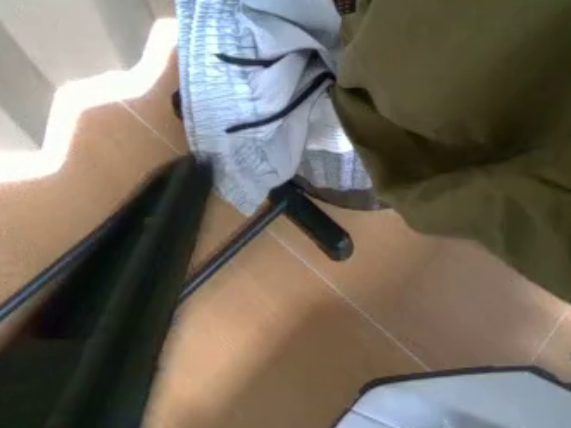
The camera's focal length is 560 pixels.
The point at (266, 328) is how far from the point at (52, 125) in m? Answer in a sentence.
The distance from the point at (52, 125) to the point at (266, 328) is 0.475 m.

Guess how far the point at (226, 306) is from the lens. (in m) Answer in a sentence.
The depth of the point at (226, 306) is 0.790 m.

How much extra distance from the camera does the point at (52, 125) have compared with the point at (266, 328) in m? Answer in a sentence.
With the point at (266, 328) set to zero depth, the point at (52, 125) sits at 0.160 m.

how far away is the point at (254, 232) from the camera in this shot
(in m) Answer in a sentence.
From where the picture was taken, the point at (254, 232) is about 0.824 m away.

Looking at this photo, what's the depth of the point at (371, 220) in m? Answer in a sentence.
The image puts the point at (371, 220) at a depth of 0.825 m.

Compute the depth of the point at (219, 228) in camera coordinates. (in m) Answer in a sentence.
From where the picture was taken, the point at (219, 228) is about 0.838 m away.

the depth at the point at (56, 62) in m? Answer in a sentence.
The range from the camera to the point at (56, 62) is 0.874 m.

